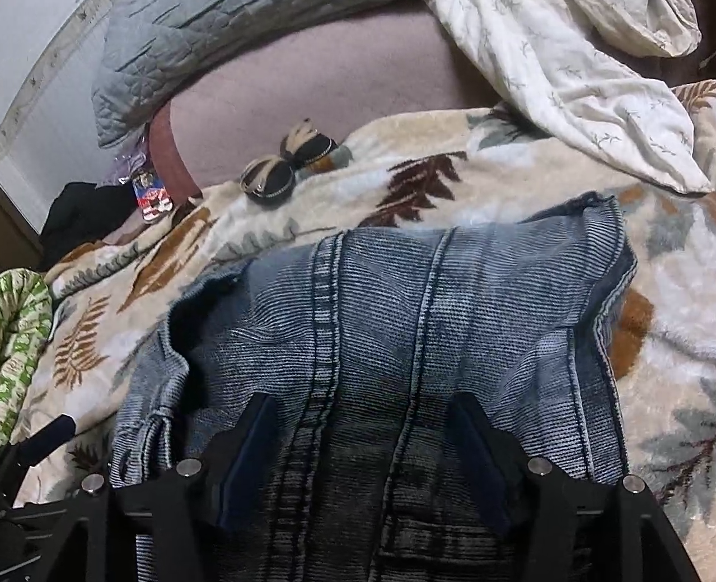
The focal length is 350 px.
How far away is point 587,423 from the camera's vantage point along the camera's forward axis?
89 millimetres

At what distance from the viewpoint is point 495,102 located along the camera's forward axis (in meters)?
0.35

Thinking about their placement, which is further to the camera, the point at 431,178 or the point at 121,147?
the point at 121,147

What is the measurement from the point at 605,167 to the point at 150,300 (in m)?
0.45

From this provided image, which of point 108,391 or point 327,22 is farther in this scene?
point 327,22

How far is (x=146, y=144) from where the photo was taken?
19.77 inches

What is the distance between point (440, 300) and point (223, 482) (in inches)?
3.69

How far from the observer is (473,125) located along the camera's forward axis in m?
0.31

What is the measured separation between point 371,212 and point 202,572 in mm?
259

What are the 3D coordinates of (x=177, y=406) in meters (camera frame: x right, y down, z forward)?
(-0.066, 0.041, 0.108)

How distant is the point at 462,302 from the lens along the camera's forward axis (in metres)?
0.12

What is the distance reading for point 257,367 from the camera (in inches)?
4.85

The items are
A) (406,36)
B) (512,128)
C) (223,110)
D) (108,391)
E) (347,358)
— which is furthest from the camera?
(223,110)

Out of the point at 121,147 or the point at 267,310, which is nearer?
the point at 267,310

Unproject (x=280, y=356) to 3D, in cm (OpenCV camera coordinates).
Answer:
(-2.9, 2.4, 12.3)

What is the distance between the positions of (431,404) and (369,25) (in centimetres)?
44.4

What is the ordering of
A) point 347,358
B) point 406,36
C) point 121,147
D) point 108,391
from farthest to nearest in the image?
point 121,147
point 406,36
point 108,391
point 347,358

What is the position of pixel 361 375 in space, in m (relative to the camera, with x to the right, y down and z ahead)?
(0.001, 0.029, 0.118)

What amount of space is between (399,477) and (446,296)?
0.219 ft

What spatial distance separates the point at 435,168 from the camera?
256 mm

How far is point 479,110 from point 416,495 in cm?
36.1

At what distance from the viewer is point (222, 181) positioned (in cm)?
47.6

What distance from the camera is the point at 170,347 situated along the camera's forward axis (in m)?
0.12
